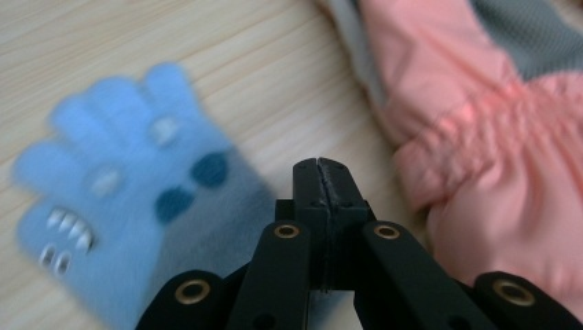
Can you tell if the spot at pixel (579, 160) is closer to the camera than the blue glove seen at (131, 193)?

Yep.

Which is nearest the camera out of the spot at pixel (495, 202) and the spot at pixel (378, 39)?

The spot at pixel (495, 202).

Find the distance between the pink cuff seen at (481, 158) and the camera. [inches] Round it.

3 in.

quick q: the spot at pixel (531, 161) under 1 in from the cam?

Nope.

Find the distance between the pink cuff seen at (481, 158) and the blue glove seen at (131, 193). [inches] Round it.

5 in.

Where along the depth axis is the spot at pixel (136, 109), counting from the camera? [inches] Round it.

5 in.

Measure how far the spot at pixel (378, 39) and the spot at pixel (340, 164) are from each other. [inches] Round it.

2 in.

